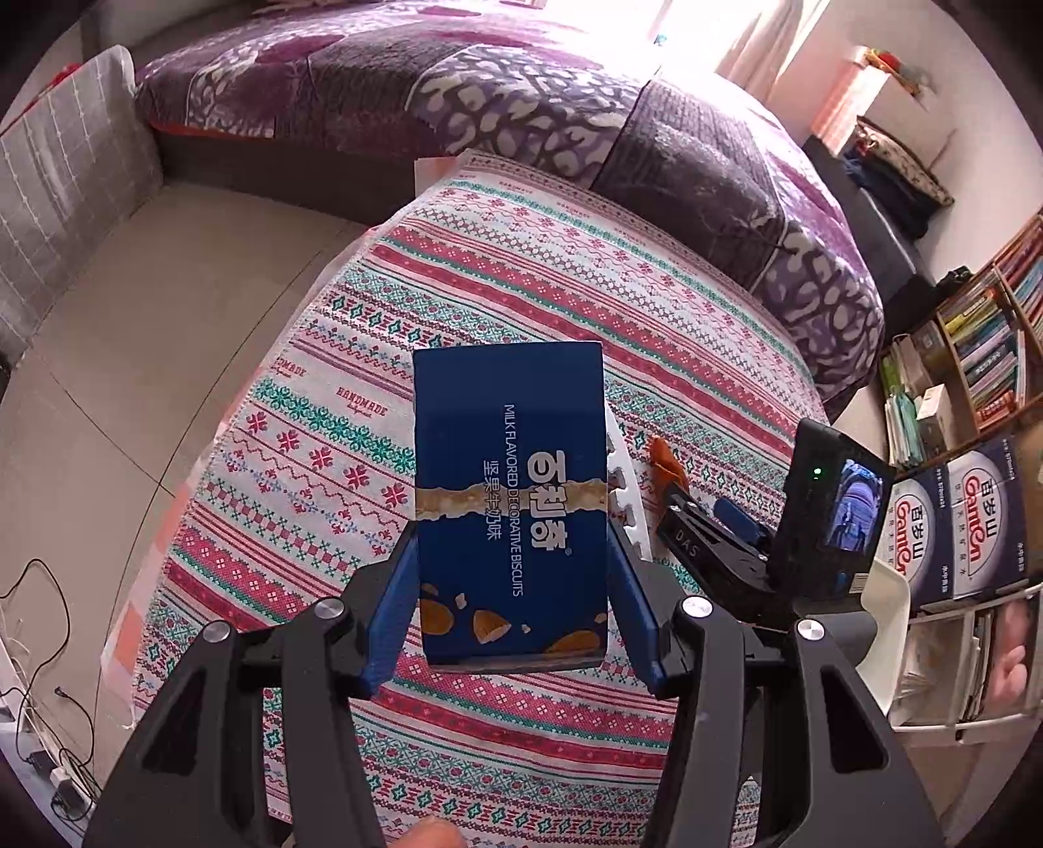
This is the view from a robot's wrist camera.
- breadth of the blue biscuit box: 5.1 centimeters
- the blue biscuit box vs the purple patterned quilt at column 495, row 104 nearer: the blue biscuit box
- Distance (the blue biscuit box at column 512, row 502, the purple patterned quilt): 52.6 centimeters
